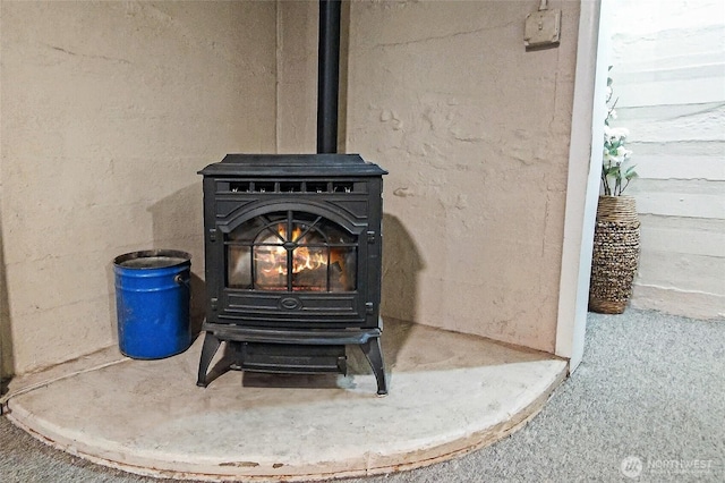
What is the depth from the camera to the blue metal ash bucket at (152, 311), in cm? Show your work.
Edges: (152, 250), (152, 359)
Actual span parallel to the image plane ≈ 40.0 cm
Apparent span = 359 - 250 = 109 px
Focal length ≈ 540 px
Depth = focal length × actual span / apparent span = 540 × 40.0 / 109 = 198.2 cm
